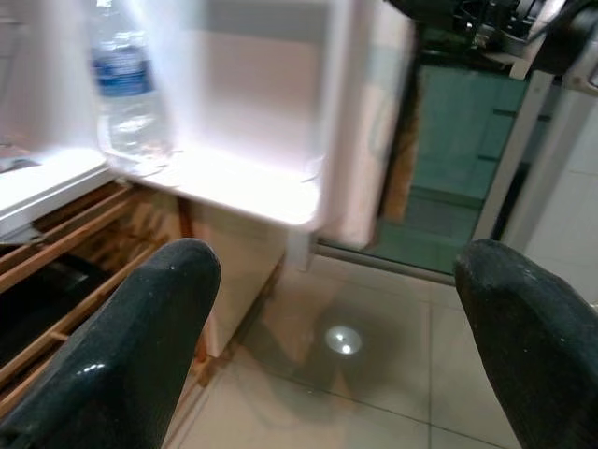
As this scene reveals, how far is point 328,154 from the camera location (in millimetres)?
453

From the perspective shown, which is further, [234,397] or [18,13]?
[234,397]

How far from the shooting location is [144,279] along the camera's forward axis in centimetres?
7.4

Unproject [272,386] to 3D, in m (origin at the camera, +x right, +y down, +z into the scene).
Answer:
(-0.079, 0.411, 0.971)

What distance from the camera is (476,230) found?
128.9cm

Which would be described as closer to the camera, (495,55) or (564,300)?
(564,300)

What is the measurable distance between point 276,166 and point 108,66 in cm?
22.6

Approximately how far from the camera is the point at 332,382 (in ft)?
3.248

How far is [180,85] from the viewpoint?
0.481 m

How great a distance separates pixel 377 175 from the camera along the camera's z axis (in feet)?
1.581

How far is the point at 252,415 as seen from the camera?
2.988 ft

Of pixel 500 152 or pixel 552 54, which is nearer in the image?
pixel 552 54

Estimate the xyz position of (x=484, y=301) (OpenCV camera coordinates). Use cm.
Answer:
(4.1, 1.7, 8.4)

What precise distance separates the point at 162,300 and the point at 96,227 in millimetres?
515

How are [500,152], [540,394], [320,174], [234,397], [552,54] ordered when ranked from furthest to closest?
[500,152] → [234,397] → [320,174] → [552,54] → [540,394]

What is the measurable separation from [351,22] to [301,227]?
23.2 cm

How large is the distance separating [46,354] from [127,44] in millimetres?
439

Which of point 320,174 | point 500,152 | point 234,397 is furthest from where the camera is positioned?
point 500,152

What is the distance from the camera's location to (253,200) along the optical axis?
1.564 ft

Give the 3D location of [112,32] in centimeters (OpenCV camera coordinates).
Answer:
(-20.9, -21.3, 40.8)

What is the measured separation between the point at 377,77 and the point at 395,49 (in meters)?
0.033

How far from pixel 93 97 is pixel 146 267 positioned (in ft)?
1.804

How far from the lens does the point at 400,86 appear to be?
1.384 ft
